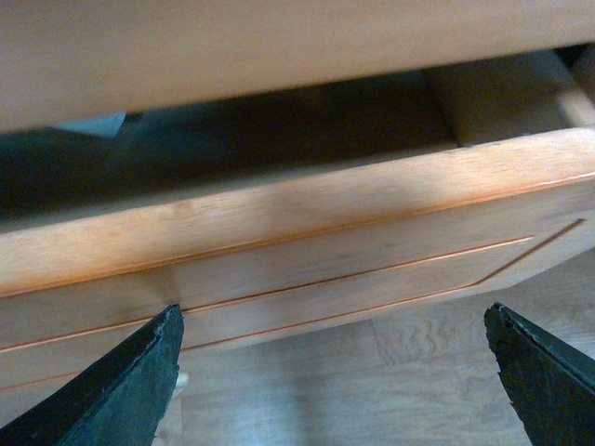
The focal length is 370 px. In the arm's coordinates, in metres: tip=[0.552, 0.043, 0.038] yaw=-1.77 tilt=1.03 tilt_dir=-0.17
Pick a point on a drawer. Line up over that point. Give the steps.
Drawer: at (285, 213)
Where the gripper would land: (316, 403)
Offset right in the image ~ -0.009 m
Offset up in the image ~ 0.009 m
Image right, in the arm's axes = (cos(yaw), sin(yaw)) = (cos(-1.77), sin(-1.77)) = (-0.198, -0.980)
Image up, in the arm's axes = (-sin(yaw), cos(yaw)) = (0.980, -0.198)
Move = offset right * image right + offset up * image up = -0.009 * (-0.198, -0.980) + 0.009 * (0.980, -0.198) = (0.011, 0.007) m
New position = tip + move = (0.552, 0.043) + (0.011, 0.007) = (0.563, 0.050) m
Length of the move = sqrt(0.011**2 + 0.007**2) = 0.013 m
Lined up to begin with (within 0.02 m)? 0.013 < 0.02, so yes
